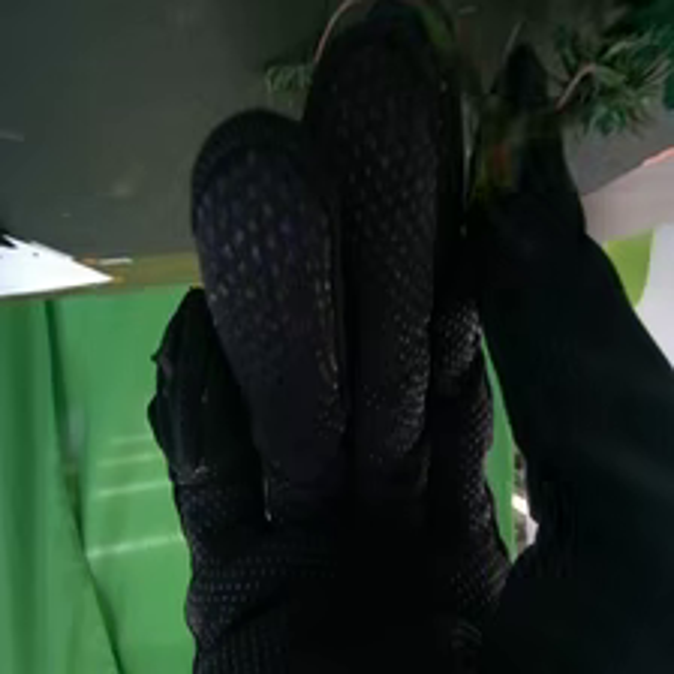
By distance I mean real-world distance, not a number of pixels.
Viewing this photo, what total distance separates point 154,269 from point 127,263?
0.03 meters

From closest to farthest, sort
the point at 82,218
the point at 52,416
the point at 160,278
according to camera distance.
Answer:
the point at 82,218 < the point at 160,278 < the point at 52,416

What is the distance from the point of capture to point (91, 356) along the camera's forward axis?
1183 millimetres

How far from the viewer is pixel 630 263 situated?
7.329ft

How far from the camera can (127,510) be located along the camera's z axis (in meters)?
1.19

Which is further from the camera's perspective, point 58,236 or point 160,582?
point 160,582

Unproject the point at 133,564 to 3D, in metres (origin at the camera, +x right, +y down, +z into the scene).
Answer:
(-0.735, 0.459, 1.200)

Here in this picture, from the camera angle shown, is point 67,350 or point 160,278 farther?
point 67,350

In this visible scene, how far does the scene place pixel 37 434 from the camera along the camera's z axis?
1.16m

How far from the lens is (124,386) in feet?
3.91

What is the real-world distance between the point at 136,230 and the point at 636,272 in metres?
2.91

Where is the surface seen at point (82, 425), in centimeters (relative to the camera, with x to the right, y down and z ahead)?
(-90.0, 17.8, 117.7)

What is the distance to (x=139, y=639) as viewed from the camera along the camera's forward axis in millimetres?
1210

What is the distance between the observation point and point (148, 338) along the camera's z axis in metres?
1.20

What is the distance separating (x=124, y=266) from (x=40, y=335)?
117.8 centimetres

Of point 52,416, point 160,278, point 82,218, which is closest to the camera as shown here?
point 82,218

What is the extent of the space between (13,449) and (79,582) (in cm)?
33.3

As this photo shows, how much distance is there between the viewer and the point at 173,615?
1225 mm

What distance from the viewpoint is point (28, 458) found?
3.810 ft

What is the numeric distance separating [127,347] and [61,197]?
1.16 metres

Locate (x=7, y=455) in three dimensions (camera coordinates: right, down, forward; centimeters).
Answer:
(-111.7, 22.8, 113.4)

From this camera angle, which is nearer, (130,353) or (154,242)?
(154,242)

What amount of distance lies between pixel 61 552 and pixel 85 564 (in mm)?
77
